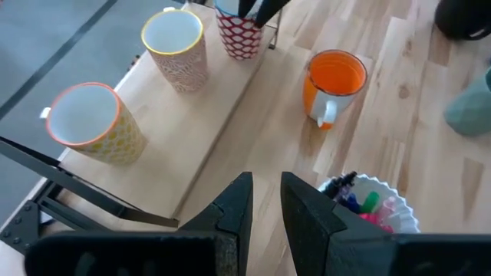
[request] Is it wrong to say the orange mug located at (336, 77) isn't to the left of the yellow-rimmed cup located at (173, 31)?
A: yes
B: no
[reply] B
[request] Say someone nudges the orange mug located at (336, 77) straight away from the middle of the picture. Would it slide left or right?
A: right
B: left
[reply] A
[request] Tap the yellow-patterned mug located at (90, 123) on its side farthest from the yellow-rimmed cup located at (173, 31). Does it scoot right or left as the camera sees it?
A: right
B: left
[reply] A
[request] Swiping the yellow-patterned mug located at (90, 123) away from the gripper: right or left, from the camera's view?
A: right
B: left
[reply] B
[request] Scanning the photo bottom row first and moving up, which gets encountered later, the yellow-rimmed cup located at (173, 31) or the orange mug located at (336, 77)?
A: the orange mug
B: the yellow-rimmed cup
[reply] B
